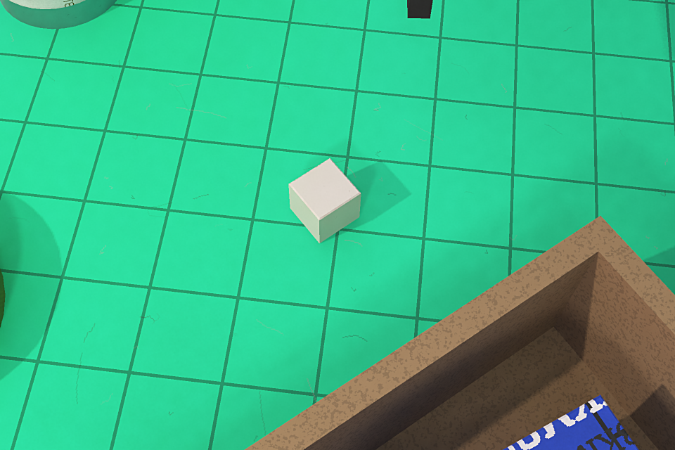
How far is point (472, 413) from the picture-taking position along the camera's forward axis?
1.212 feet

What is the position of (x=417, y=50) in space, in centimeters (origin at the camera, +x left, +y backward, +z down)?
(-4.1, -46.3, -9.0)

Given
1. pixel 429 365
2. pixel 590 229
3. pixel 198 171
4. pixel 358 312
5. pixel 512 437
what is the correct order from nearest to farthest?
pixel 429 365 < pixel 590 229 < pixel 512 437 < pixel 358 312 < pixel 198 171

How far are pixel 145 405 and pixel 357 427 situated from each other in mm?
106

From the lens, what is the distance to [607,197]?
423 mm

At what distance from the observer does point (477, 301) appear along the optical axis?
31.5 centimetres

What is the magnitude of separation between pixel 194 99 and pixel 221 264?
0.304 feet

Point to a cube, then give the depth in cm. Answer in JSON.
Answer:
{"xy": [324, 200], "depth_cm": 39.4}

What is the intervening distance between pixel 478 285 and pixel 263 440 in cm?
14.6

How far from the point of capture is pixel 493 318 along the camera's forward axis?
1.023 ft

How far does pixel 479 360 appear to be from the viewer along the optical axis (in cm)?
34.9

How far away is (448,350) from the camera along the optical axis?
30.6 cm

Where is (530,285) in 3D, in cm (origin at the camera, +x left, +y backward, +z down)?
(-6.8, -31.8, 2.1)

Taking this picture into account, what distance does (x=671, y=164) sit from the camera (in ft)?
1.417

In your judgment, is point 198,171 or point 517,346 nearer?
point 517,346

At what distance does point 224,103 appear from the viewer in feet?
1.461

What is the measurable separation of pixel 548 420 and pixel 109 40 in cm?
28.4

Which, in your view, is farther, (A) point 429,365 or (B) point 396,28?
(B) point 396,28
